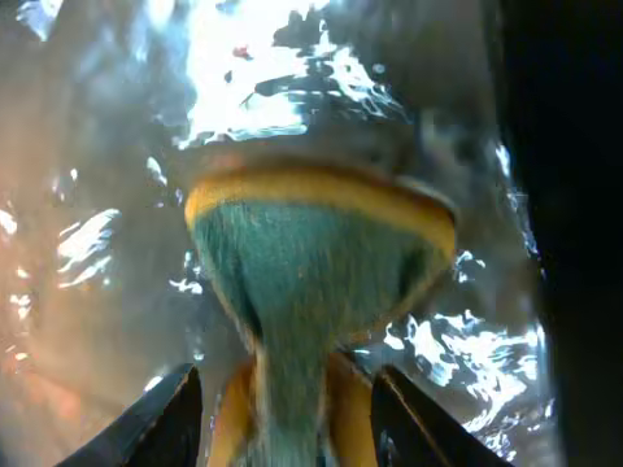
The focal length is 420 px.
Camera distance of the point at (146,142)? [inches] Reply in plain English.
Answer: The depth of the point at (146,142) is 3.9 inches.
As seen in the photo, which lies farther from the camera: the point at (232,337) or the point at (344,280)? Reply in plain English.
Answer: Of the pair the point at (232,337) and the point at (344,280), the one farther out is the point at (232,337).
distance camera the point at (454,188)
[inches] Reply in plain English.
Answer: In camera coordinates, the point at (454,188) has a depth of 3.8 inches.
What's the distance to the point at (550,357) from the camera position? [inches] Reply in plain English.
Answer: Measured from the camera, the point at (550,357) is 4.0 inches away.
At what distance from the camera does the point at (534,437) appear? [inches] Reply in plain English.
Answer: The z-distance from the camera to the point at (534,437) is 4.4 inches.
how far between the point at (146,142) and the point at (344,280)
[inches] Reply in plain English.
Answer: A string stretched from the point at (146,142) to the point at (344,280) would measure 2.3 inches.
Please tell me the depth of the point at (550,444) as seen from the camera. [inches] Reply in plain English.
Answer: The estimated depth of the point at (550,444) from the camera is 4.4 inches.
